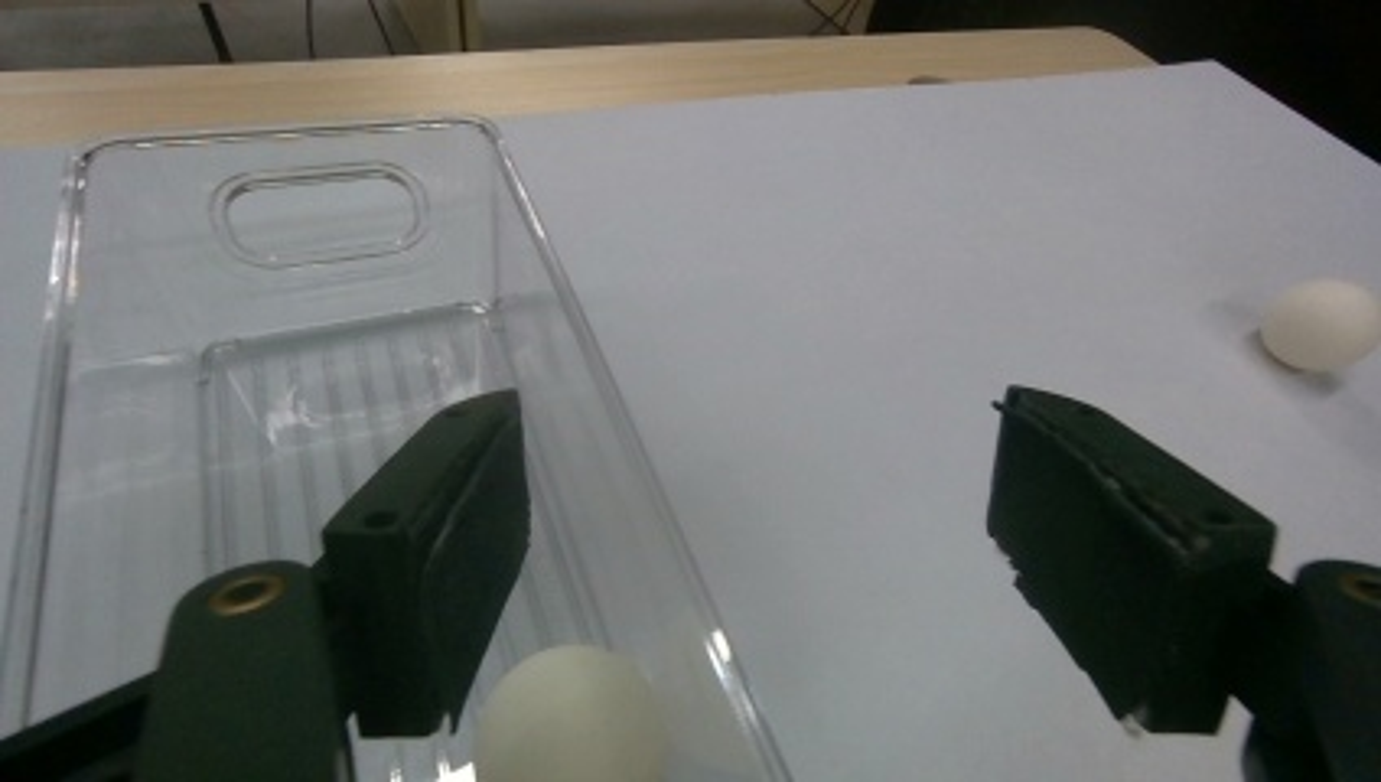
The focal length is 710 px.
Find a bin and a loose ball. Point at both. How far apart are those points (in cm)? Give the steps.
Bin: at (587, 503), depth ≈ 21.5 cm
Loose ball: at (1320, 324), depth ≈ 29.2 cm
Gap in the image plane ≈ 30.0 cm
Depth gap = 29.2 − 21.5 = 7.7 cm
Total distance = √(gap in the image plane² + depth gap²) = √(30.0² + 7.7²) = 31.0 cm
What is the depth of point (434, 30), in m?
1.307
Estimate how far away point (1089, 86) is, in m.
0.471
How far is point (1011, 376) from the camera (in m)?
0.282
